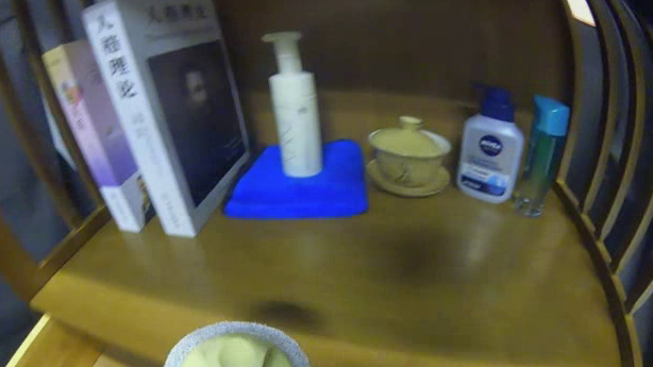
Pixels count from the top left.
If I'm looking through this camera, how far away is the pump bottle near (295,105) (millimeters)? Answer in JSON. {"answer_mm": 332}
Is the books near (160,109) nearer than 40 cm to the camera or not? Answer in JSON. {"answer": true}
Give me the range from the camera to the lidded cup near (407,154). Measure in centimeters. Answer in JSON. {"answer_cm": 31.4}
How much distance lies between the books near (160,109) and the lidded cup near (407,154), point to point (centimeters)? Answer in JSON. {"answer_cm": 21.4}
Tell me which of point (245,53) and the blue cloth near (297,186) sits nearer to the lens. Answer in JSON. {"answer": "blue cloth near (297,186)"}
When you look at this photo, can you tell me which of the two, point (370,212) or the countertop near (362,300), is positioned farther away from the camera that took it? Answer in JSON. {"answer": "point (370,212)"}
